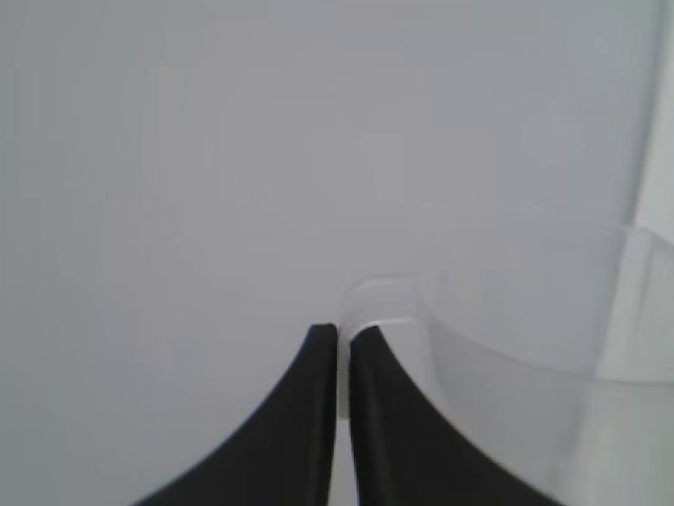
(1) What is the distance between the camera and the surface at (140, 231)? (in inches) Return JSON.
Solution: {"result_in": 18.5}
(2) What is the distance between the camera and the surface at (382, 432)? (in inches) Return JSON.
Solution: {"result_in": 3.1}
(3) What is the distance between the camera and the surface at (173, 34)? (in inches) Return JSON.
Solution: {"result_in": 18.2}
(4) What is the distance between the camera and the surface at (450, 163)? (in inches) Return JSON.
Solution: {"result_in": 19.0}
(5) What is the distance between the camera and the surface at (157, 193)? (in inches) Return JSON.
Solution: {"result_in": 18.5}
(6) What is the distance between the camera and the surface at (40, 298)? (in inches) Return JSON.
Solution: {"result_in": 18.4}
